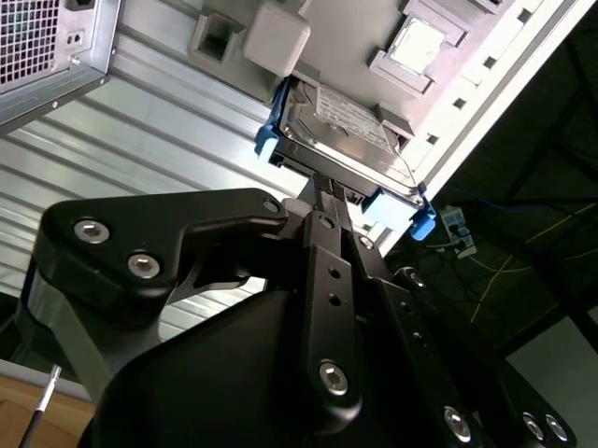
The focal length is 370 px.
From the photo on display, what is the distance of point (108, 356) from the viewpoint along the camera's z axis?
0.213ft

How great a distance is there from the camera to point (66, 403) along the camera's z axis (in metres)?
0.83

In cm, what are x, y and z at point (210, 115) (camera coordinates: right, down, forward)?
(-8.5, -10.4, 35.8)

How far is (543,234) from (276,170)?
4.477ft

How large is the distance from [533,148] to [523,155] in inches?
1.27

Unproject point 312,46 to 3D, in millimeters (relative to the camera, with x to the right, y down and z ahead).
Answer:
(12, -150, 313)

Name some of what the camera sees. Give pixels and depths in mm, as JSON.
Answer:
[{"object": "grey fixture", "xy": [354, 37], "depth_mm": 308}]

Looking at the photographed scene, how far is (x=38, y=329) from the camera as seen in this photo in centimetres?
7.9

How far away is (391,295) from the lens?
9.8 cm

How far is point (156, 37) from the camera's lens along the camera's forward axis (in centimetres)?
32.1

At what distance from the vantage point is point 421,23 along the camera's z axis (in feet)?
0.94

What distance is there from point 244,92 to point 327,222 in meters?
0.25

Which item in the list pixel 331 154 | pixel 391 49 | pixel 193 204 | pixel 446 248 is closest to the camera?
pixel 193 204

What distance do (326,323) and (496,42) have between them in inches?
13.06

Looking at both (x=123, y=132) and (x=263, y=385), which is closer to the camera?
(x=263, y=385)

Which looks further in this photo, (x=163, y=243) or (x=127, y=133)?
(x=127, y=133)

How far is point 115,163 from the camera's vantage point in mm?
394

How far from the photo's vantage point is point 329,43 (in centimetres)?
31.1
